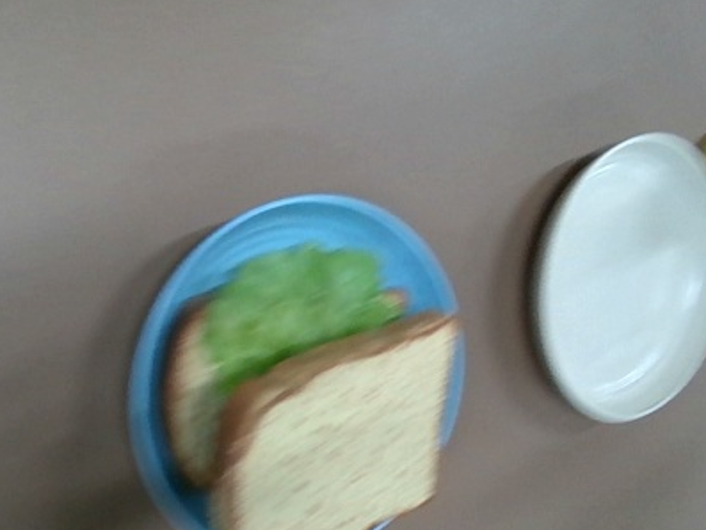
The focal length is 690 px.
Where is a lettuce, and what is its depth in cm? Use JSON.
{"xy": [294, 299], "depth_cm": 34.8}
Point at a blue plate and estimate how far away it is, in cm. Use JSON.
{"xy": [160, 353], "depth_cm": 34.3}
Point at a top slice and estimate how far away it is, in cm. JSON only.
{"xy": [340, 443], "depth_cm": 33.1}
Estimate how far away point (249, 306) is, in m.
0.341
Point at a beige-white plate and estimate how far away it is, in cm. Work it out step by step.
Pixel: (628, 278)
Opposite edges: (631, 137), (631, 420)
Apparent size = 420 − 137 = 283 px
Real size ≈ 19.8 cm
Depth = focal length × real size ÷ apparent size = 690 × 19.8 ÷ 283 = 48.3 cm
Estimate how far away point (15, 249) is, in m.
0.312
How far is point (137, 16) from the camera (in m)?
0.321
